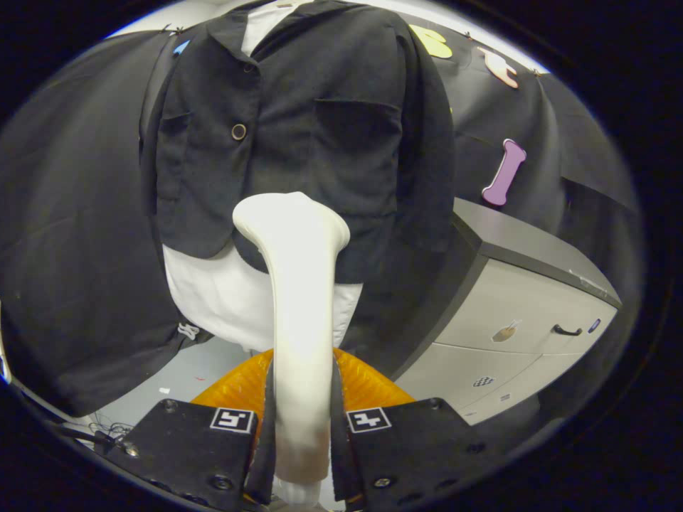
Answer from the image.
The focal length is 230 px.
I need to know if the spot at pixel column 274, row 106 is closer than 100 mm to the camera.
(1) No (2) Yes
(1)
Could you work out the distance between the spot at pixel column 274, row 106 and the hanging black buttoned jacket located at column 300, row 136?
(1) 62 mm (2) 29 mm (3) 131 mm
(1)
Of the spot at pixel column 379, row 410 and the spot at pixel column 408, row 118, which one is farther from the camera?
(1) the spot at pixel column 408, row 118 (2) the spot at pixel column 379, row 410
(1)
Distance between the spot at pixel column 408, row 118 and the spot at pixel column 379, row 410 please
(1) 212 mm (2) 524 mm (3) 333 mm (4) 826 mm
(3)
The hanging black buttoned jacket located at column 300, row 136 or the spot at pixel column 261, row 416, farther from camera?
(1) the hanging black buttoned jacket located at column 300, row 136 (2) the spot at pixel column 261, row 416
(1)
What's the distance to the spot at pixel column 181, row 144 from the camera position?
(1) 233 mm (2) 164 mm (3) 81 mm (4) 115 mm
(1)
